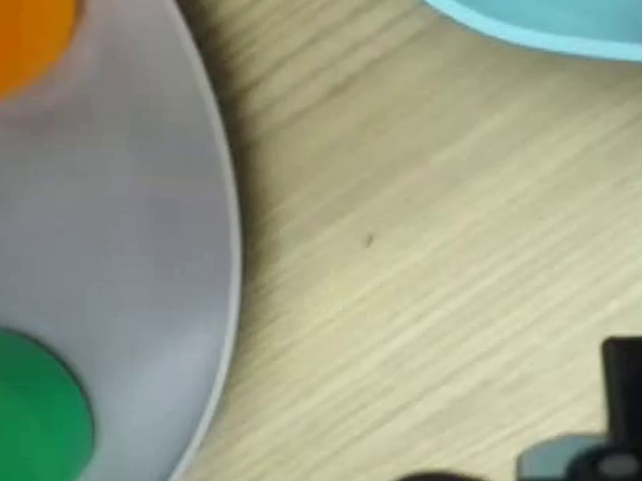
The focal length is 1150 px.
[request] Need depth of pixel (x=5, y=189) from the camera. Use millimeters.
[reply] About 339 mm.
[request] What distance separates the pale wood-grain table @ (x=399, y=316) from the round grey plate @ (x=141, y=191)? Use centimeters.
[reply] About 7.6 cm.
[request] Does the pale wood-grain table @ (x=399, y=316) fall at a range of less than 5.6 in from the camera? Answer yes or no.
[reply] No.
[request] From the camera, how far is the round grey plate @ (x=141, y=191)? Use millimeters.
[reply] About 325 mm.
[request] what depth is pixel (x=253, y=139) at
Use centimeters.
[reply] About 31.5 cm.
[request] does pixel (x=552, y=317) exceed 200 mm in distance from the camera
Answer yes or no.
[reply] Yes.
